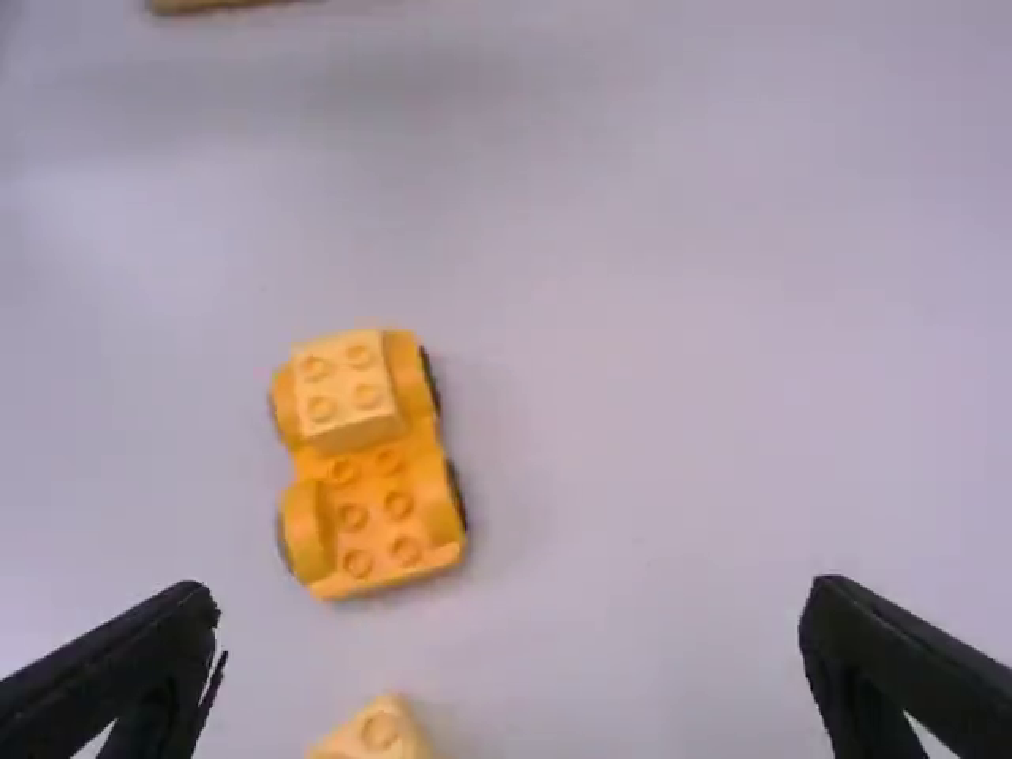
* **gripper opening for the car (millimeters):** 52
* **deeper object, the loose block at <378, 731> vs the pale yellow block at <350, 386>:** pale yellow block
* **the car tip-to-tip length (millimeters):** 89
